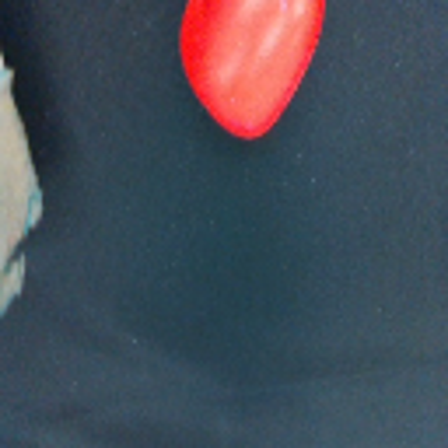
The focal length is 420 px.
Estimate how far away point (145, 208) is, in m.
0.22
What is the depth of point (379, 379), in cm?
25.8
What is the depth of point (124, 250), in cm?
22.5
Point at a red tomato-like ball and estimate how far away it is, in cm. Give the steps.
Location: (246, 61)
Edge pixels: (187, 70), (302, 70)
Size in pixels = 302 - 187 = 115 px
Real size ≈ 4.4 cm
Depth = focal length * real size / size in pixels = 420 * 4.4 / 115 = 16.1 cm
